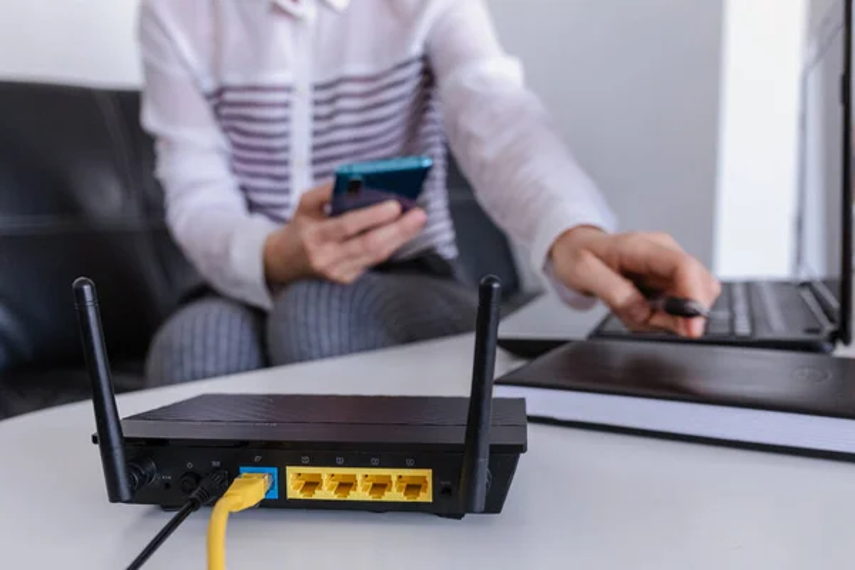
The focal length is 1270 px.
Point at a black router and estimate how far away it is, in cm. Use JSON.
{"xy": [318, 439], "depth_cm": 55.8}
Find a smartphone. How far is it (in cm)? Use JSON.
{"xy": [379, 183], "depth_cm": 90.0}
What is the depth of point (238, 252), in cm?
101.8
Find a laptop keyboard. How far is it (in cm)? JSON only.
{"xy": [750, 314], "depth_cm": 89.4}
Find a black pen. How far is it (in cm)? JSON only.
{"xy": [671, 304], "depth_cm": 79.9}
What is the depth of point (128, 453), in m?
0.562
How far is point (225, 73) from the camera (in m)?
1.121
